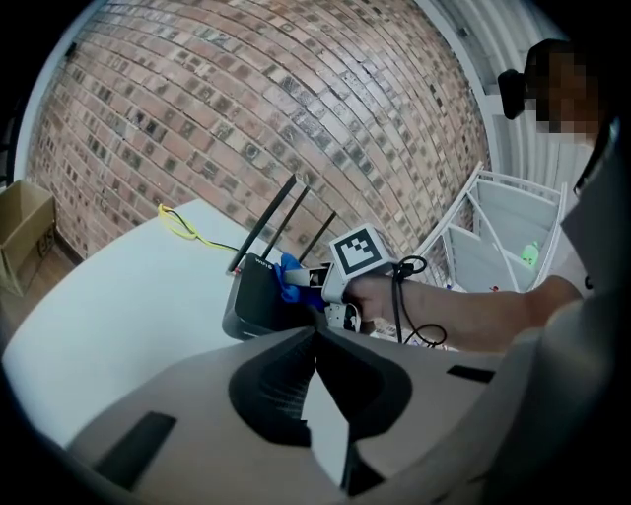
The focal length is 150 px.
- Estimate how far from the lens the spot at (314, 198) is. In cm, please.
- 51.6cm
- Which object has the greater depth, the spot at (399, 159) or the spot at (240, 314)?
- the spot at (399, 159)
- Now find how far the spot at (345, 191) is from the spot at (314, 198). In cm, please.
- 12.6cm
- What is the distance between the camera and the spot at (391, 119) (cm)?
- 44.3cm
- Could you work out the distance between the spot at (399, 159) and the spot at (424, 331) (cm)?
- 65.8cm
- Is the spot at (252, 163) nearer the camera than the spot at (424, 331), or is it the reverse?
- the spot at (424, 331)
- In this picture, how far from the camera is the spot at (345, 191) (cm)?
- 53.5cm
